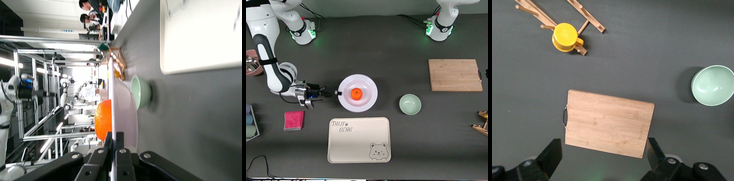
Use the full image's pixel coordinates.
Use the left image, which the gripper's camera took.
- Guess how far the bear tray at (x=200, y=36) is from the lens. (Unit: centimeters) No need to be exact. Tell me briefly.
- The depth of the bear tray at (x=200, y=36) is 30 cm.
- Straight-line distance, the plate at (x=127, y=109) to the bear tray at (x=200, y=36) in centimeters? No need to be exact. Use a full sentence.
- A straight line from the plate at (x=127, y=109) to the bear tray at (x=200, y=36) would be 24 cm long.
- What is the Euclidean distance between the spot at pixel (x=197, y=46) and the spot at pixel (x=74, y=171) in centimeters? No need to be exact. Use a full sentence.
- A string stretched from the spot at pixel (x=197, y=46) to the spot at pixel (x=74, y=171) would measure 32 cm.
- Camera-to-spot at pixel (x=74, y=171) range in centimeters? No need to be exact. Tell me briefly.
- The spot at pixel (x=74, y=171) sits 11 cm from the camera.
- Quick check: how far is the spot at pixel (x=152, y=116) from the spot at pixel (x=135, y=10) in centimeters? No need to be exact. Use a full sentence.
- The real-world distance between the spot at pixel (x=152, y=116) and the spot at pixel (x=135, y=10) is approximately 56 cm.
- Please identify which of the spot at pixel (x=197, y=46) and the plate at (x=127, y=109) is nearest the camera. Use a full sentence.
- Of the plate at (x=127, y=109) and the spot at pixel (x=197, y=46), the one nearer the lens is the plate at (x=127, y=109).
